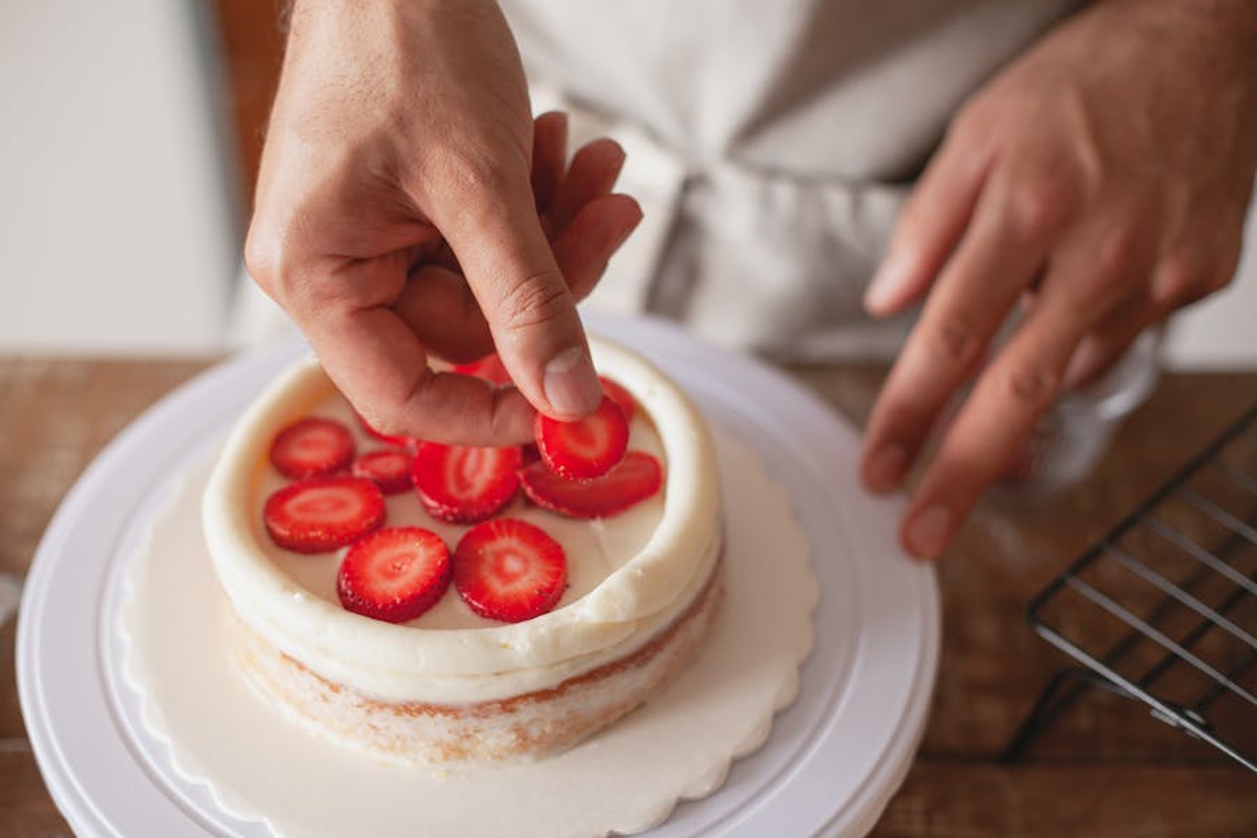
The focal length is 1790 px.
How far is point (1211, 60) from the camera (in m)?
0.621
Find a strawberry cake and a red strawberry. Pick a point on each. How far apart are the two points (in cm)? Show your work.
Strawberry cake: pixel (467, 566), depth ≈ 52.4 cm
Red strawberry: pixel (597, 489), depth ≈ 54.8 cm
Offset across the image ≈ 4.3 cm
Depth offset = 54.8 − 52.4 = 2.4 cm
Straight-line distance = √(offset across the image² + depth offset²) = √(4.3² + 2.4²) = 4.9 cm
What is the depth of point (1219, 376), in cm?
71.8
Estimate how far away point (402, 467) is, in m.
0.554
